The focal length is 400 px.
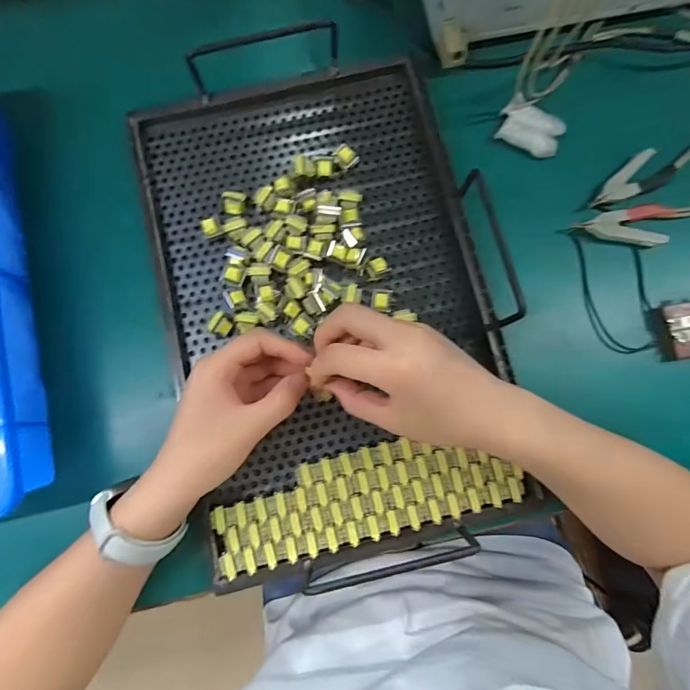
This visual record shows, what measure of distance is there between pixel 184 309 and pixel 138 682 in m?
0.696

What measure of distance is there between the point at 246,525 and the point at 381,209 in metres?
0.294

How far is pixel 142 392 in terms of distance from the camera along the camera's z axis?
1.341ft

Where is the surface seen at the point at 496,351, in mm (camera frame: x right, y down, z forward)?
(128, 5, 334)

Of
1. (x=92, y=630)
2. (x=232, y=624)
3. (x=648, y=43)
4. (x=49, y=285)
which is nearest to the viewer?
(x=92, y=630)

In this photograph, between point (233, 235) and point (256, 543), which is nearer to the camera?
point (256, 543)

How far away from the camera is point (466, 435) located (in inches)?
10.15

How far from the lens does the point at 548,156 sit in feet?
1.218

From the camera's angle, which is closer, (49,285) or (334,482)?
(334,482)

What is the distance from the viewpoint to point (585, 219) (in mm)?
366

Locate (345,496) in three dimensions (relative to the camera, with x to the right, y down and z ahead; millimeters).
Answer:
(1, 120, 315)

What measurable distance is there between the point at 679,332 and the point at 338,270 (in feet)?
1.000

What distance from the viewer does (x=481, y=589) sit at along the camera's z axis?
415 millimetres

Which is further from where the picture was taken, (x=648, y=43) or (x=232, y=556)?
(x=648, y=43)

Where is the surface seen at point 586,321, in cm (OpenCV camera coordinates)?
(22.1, -2.2, 36.4)

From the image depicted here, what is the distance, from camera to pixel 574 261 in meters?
0.367

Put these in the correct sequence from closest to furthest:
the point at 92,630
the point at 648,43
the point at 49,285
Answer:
the point at 92,630, the point at 49,285, the point at 648,43

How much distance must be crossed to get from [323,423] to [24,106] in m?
0.429

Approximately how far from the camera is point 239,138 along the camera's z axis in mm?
373

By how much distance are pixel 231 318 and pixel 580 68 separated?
0.417 metres

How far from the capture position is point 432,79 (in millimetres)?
374

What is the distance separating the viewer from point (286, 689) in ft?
1.086

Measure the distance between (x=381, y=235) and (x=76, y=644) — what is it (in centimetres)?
39.7
